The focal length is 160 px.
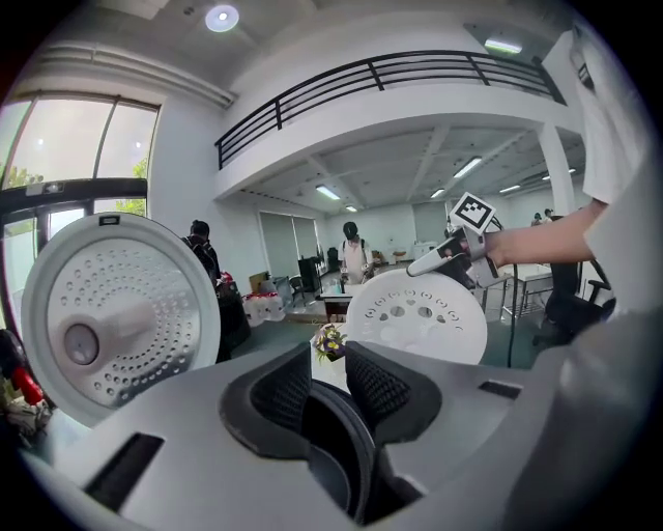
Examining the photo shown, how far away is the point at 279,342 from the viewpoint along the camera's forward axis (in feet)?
6.20

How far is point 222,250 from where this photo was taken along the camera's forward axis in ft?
8.51

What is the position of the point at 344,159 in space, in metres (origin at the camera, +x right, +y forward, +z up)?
(0.319, 2.450, 1.869)

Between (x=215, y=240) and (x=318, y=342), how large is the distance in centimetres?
295.0

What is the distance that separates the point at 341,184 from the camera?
3566 millimetres

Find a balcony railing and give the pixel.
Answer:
[394,74]

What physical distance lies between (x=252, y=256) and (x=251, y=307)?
4.425 feet

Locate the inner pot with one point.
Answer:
(350, 456)

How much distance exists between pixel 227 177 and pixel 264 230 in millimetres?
1617

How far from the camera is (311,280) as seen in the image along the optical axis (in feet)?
14.55

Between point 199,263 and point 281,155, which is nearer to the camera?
point 199,263

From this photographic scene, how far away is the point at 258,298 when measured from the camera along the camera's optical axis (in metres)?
2.52

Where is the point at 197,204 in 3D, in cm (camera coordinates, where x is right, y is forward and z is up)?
(-222.9, 214.7, 103.5)

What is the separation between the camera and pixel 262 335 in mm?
2092

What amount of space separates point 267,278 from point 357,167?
3135 mm

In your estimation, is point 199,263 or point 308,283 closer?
point 199,263

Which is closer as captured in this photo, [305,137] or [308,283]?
[305,137]

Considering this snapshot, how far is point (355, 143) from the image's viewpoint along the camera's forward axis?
2013mm

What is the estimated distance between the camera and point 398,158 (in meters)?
2.49
